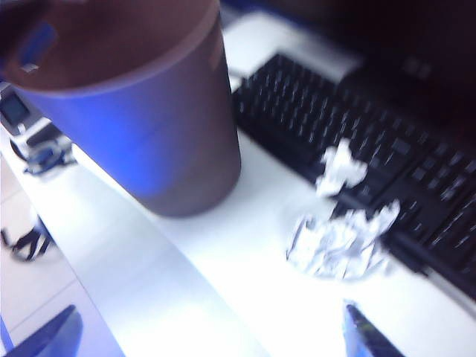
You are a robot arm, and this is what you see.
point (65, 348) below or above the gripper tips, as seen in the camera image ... below
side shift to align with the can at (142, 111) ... 0.078 m to the left
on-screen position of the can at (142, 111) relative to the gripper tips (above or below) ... above
